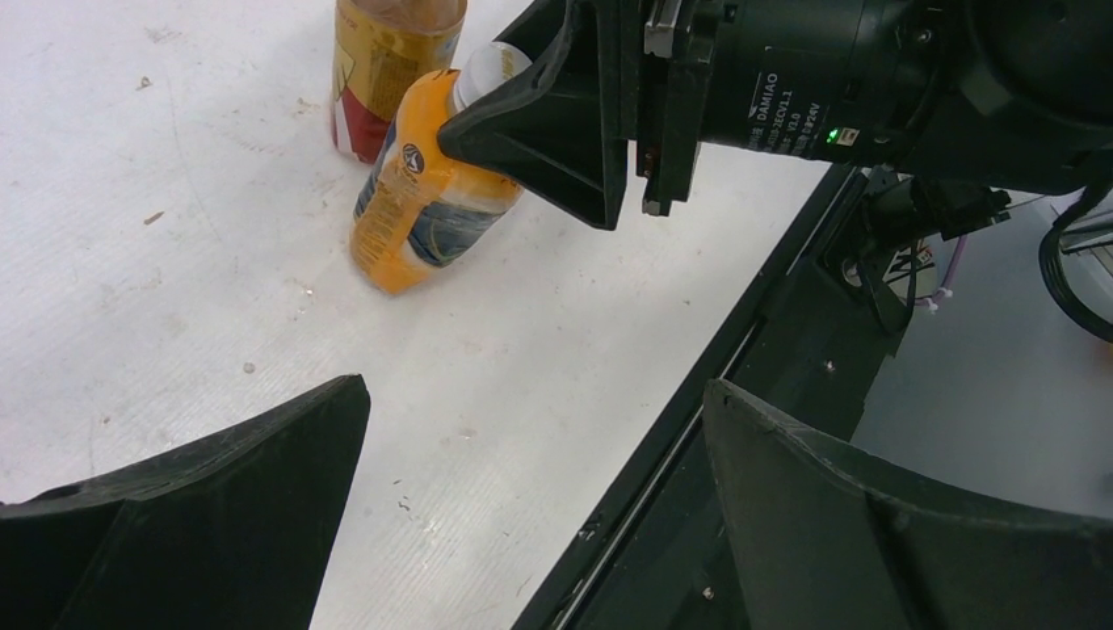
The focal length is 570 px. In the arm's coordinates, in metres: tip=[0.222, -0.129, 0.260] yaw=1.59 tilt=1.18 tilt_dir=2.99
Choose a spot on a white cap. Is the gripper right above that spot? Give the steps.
White cap: at (500, 62)
Where the gripper would land: (400, 435)
Error right in the image ≈ -0.001 m
Error up in the image ≈ 0.131 m
Image right, in the arm's axes = (cos(yaw), sin(yaw)) = (cos(1.59), sin(1.59)) = (-0.019, 1.000)
Image up, in the arm's axes = (-sin(yaw), cos(yaw)) = (-1.000, -0.019)
Move = error right · image right + error up · image up = -0.001 · (-0.019, 1.000) + 0.131 · (-1.000, -0.019) = (-0.131, -0.003) m
Goal = tip + move = (0.222, -0.129) + (-0.131, -0.003) = (0.091, -0.132) m
Distance to move = √((-0.131)² + (-0.003)²) = 0.131 m
Lined up (within 0.02 m)? 0.131 ≥ 0.02, so no
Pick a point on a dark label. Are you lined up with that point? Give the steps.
Dark label: at (801, 75)
Where the gripper would land: (400, 435)
Error right in the image ≈ 0.059 m
Error up in the image ≈ 0.083 m
Image right, in the arm's axes = (cos(yaw), sin(yaw)) = (cos(1.59), sin(1.59)) = (-0.019, 1.000)
Image up, in the arm's axes = (-sin(yaw), cos(yaw)) = (-1.000, -0.019)
Move = error right · image right + error up · image up = 0.059 · (-0.019, 1.000) + 0.083 · (-1.000, -0.019) = (-0.084, 0.057) m
Goal = tip + move = (0.222, -0.129) + (-0.084, 0.057) = (0.138, -0.072) m
Distance to move = √((-0.084)² + 0.057²) = 0.102 m
Lined up (within 0.02 m)? 0.102 ≥ 0.02, so no
